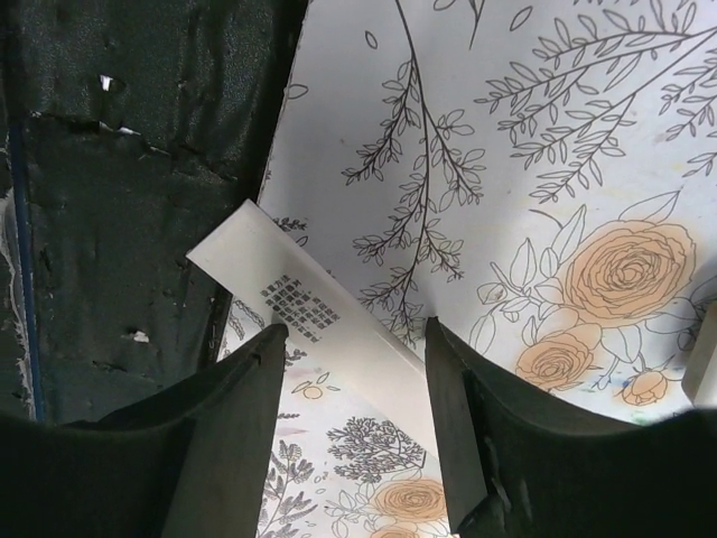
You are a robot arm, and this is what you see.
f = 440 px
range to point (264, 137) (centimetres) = 11.8
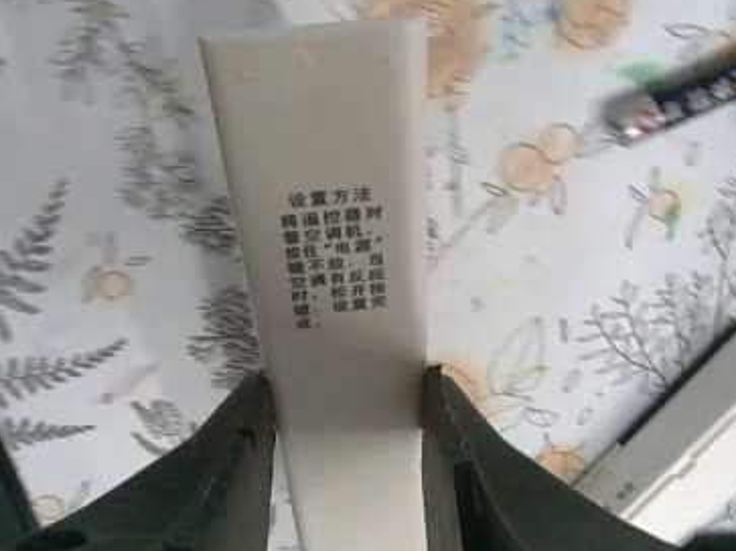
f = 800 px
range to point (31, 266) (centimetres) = 18.1
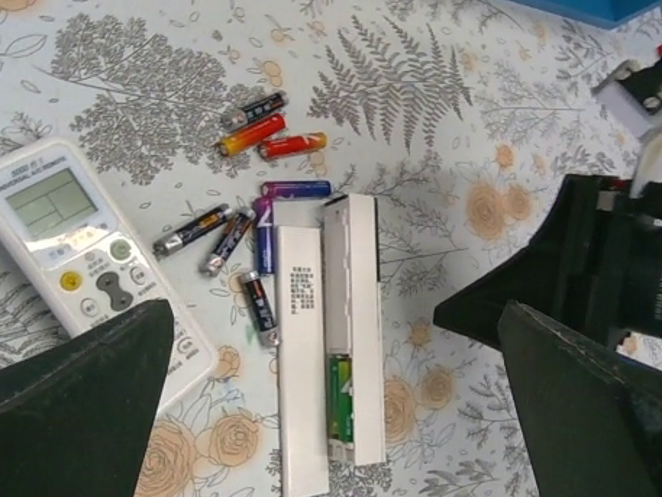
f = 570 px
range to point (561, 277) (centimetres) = 27.4
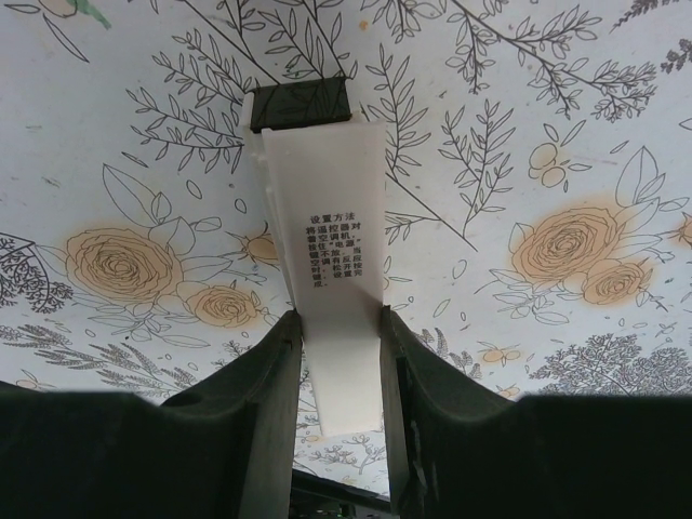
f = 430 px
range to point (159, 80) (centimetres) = 11.1
